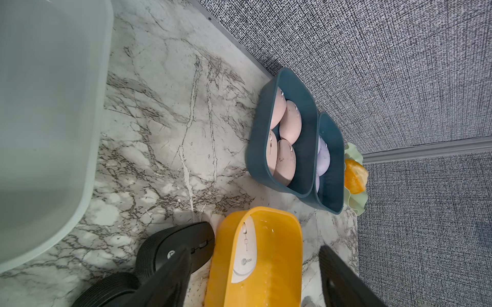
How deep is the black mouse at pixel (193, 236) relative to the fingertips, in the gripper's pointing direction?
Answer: About 0.093 meters.
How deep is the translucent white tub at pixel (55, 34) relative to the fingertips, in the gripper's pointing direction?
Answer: About 0.150 meters.
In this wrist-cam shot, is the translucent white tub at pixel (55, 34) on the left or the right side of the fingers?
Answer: Left.
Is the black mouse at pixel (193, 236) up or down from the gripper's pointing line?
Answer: Down.
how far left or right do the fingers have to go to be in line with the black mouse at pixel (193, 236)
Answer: Left 0.074 meters.
